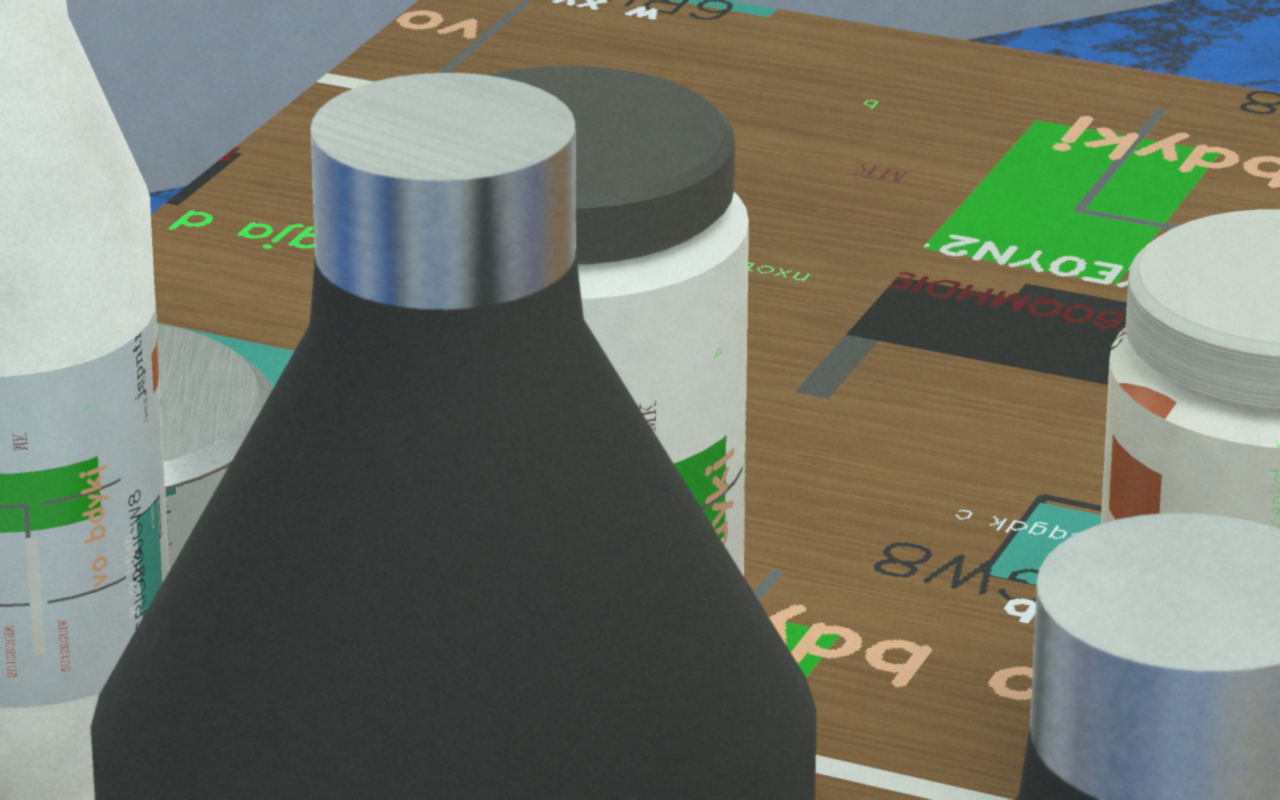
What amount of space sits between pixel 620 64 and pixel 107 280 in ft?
1.450

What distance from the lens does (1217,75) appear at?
3530mm

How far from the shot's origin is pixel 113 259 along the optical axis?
91.0cm

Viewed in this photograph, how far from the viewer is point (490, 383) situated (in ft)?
1.729

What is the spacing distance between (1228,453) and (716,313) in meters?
0.106

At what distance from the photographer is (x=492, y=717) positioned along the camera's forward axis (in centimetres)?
52.7

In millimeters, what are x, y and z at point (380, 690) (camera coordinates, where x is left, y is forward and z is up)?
(29, 527, -33)

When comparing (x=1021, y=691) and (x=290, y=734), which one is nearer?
(x=290, y=734)

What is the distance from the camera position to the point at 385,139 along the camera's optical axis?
525 mm

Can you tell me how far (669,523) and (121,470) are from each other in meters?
0.402

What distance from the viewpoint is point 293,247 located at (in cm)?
122.6

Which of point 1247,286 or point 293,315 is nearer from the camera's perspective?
point 1247,286

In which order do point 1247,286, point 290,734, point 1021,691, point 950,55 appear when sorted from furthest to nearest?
point 950,55, point 1021,691, point 1247,286, point 290,734

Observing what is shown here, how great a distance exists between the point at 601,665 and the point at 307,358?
49 mm

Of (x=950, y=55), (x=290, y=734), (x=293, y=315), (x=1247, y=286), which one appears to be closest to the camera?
(x=290, y=734)

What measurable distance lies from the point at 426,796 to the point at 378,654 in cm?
1.7

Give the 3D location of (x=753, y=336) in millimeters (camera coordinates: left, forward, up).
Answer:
(-29, 1180, 16)

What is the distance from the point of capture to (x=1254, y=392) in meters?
0.888

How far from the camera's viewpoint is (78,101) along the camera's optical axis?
0.903 metres

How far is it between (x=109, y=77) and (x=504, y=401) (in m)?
2.791

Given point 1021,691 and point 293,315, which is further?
point 293,315

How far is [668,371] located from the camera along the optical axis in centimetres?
91.7

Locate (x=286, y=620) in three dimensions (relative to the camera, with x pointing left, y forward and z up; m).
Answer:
(0.040, 0.531, -0.025)
